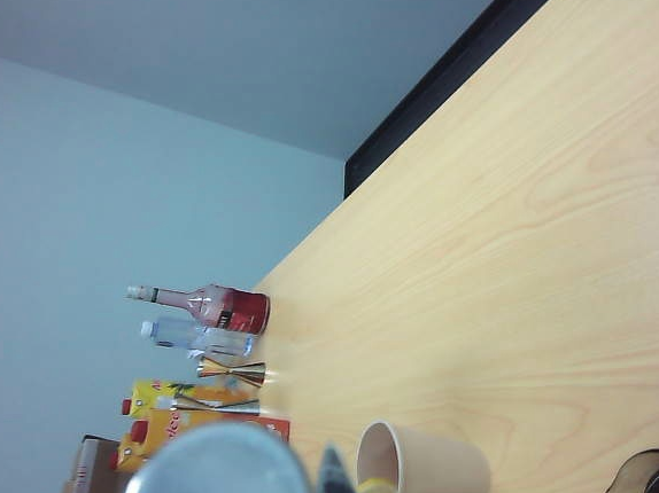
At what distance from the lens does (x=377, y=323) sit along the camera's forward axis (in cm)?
66.9

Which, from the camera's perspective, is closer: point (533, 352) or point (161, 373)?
point (533, 352)

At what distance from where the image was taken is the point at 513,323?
45.1cm

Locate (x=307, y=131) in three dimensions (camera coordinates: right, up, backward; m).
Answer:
(-0.112, 0.578, -2.625)

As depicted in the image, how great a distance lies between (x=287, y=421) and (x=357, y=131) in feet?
6.500

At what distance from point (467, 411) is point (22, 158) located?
212.9cm

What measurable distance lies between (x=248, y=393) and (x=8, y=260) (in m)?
1.293

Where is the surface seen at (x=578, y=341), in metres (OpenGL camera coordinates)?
(0.183, -0.070, -0.388)

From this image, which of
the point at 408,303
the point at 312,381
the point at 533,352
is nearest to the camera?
the point at 533,352

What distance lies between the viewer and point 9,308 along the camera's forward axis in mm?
1832

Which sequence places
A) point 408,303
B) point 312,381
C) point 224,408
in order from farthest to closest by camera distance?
point 224,408 > point 312,381 > point 408,303

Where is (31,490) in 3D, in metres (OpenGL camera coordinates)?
(-0.959, -0.786, -1.657)

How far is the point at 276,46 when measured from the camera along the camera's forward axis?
215.5 cm

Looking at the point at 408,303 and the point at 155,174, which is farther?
the point at 155,174

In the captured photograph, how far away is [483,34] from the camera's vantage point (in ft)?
6.853

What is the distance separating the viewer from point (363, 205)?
0.789m

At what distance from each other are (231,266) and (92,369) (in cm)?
69.6

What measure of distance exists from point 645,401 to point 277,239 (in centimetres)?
218.9

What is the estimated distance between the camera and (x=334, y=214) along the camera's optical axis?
885 millimetres

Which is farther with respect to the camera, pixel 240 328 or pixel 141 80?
pixel 141 80

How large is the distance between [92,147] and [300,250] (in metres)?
1.586

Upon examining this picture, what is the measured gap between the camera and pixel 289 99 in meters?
2.423

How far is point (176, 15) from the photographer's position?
79.30 inches
